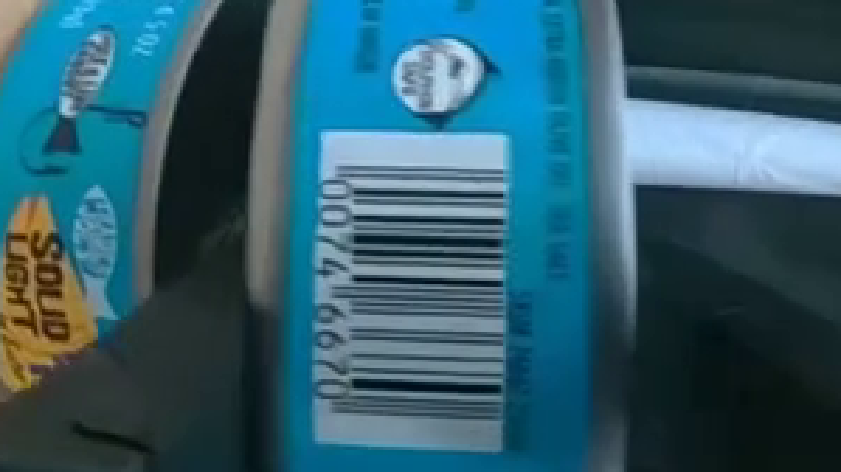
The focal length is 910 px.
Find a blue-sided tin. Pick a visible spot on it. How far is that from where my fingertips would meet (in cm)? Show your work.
Where the fingertips would meet: pixel (460, 265), depth ≈ 10.9 cm
Blue-sided tin: pixel (440, 186), depth ≈ 8.3 cm
Forward = object depth - fingertip depth = 8.3 - 10.9 = -2.6 cm
Right of the fingertips ≈ -0.4 cm
Down from the fingertips ≈ -1.2 cm
Straight-line distance = √(forward² + right² + down²) = √((-2.6)² + (-0.4)² + (-1.2)²) = 2.9 cm
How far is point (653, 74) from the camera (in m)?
1.012
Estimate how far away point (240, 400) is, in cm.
8.1
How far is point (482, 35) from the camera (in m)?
0.089
